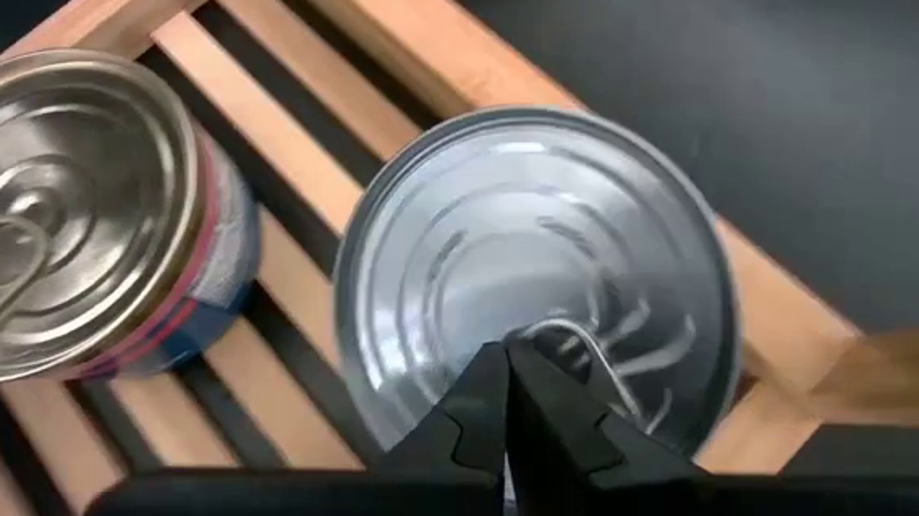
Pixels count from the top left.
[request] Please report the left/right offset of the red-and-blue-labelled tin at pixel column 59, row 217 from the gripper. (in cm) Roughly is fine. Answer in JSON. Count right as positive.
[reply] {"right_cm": -11}
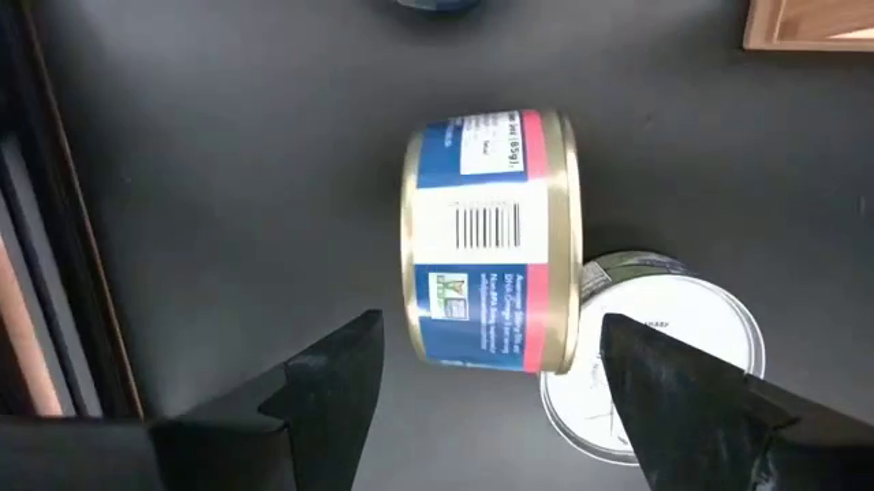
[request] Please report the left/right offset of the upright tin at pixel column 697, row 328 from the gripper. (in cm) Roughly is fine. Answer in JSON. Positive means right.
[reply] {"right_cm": 9}
